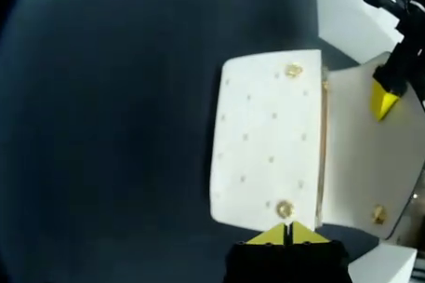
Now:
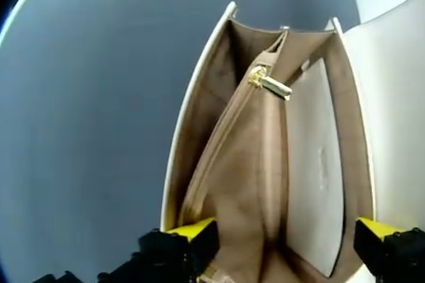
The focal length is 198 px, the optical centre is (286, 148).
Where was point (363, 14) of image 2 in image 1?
[321, 28]
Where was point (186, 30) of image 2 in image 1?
[188, 41]
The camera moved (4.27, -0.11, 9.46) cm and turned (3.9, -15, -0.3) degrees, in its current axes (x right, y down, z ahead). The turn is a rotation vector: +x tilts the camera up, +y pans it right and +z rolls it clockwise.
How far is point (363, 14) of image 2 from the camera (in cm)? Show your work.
Match in image 1: (321, 28)
Lens distortion: too large to triangulate
Depth by eye ≈ 30.3 cm
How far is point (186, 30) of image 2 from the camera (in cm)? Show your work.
Match in image 1: (188, 41)
Lens distortion: too large to triangulate
Depth by eye ≈ 18.5 cm
